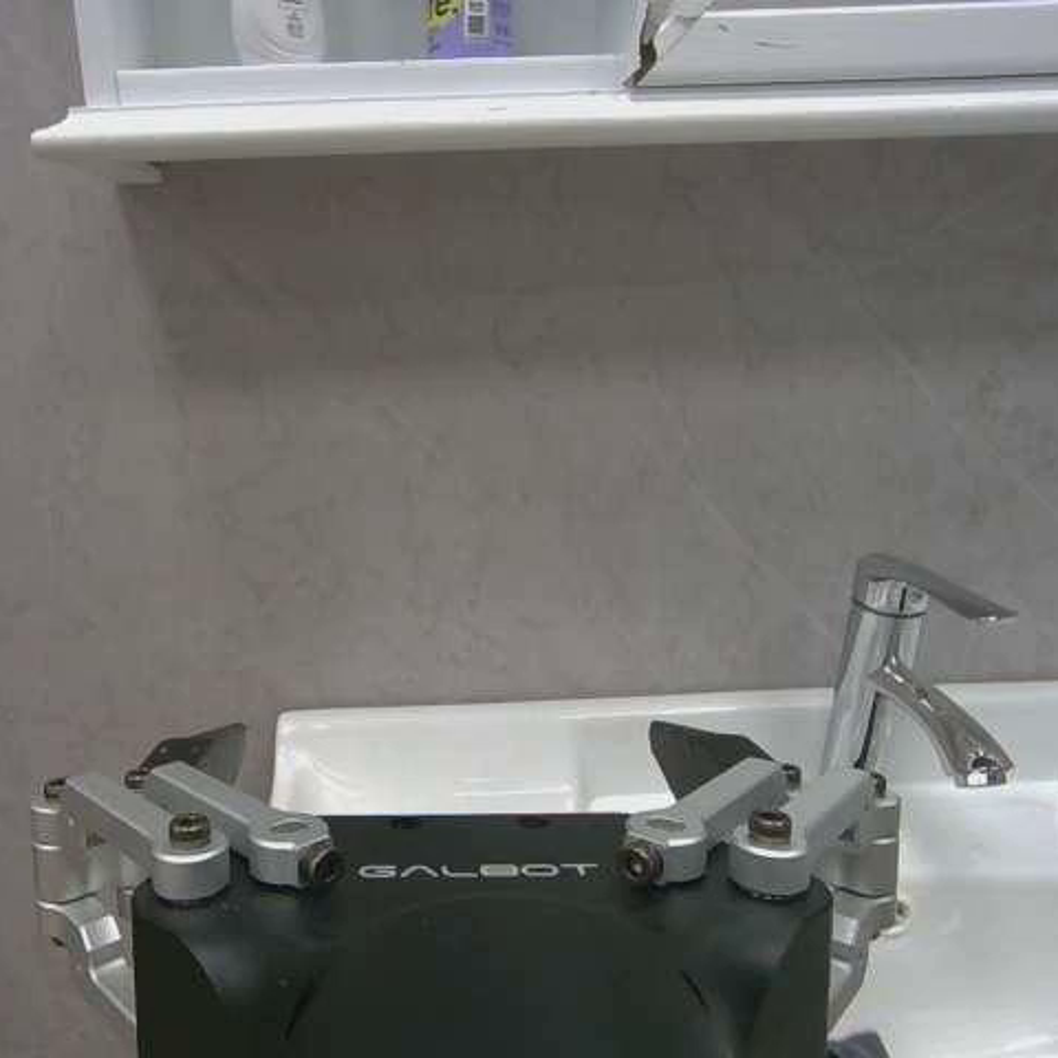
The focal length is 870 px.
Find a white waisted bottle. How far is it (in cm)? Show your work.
Location: (276, 38)
Edge pixels: (234, 31), (325, 31)
Size in the image = 325 - 234 = 91 px
Physical size ~ 4.6 cm
Depth = focal length * physical size / size in the image = 870 * 4.6 / 91 = 44.0 cm
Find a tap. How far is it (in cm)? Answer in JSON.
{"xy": [893, 589], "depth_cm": 52.3}
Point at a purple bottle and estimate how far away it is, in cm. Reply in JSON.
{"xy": [472, 38], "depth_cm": 43.6}
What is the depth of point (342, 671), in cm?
63.5
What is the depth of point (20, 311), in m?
0.558
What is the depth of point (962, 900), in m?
0.549
